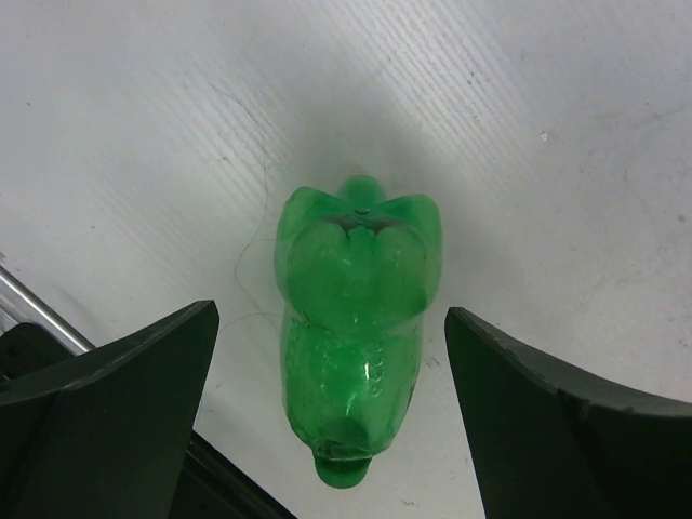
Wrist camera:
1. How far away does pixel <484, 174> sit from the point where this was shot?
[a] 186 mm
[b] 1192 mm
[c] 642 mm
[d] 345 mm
[a] 186 mm
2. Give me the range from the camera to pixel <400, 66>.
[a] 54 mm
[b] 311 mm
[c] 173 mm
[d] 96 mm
[c] 173 mm
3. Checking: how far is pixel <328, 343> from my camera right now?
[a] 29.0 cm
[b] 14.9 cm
[b] 14.9 cm
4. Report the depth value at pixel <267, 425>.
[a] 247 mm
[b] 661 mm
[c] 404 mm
[a] 247 mm
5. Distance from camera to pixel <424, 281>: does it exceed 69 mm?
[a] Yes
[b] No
[a] Yes
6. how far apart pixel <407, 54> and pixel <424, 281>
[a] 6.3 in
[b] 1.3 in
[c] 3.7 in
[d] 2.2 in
[c] 3.7 in
